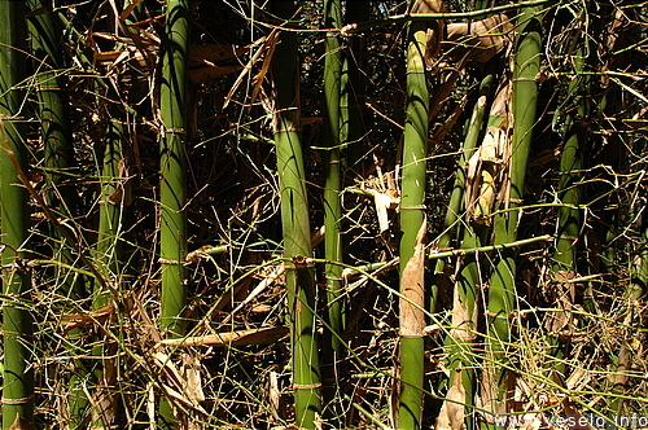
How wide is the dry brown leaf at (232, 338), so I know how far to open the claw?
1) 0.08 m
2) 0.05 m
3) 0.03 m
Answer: 3)
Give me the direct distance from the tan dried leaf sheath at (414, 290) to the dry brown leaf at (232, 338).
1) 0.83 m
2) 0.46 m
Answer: 2)
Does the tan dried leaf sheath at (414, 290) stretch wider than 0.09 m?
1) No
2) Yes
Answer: 1)
